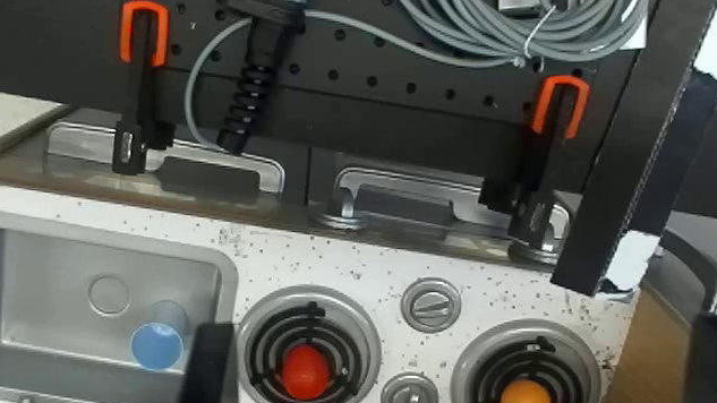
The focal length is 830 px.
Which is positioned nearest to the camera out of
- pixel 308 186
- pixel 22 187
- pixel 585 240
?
pixel 585 240

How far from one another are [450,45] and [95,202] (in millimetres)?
340

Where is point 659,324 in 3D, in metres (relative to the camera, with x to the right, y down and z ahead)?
(0.260, 0.107, 0.727)

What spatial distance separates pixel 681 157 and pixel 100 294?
1.740 ft

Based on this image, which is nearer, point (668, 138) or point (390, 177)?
point (668, 138)

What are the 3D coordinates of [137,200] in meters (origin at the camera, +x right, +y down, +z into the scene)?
(-0.196, 0.000, 0.729)

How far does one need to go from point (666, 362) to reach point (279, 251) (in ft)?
1.114

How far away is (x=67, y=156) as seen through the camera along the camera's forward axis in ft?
2.675

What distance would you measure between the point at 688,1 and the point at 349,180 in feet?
1.329

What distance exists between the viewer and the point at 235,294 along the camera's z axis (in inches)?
28.74

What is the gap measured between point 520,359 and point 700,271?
18.5 cm

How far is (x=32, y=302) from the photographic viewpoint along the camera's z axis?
79.3cm

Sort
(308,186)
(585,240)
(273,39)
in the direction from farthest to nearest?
1. (308,186)
2. (585,240)
3. (273,39)

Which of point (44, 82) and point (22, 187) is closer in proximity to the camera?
point (44, 82)

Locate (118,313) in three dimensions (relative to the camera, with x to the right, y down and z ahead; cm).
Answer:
(-23.5, 10.9, 79.7)

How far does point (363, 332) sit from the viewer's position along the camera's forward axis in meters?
0.742

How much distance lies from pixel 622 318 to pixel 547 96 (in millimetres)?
294

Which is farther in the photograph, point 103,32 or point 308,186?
point 308,186

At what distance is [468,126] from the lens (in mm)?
577

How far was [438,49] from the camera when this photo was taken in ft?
1.845

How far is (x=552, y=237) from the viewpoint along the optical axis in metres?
0.588

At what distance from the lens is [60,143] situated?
82.3 cm

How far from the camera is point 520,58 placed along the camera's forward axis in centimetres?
56.2
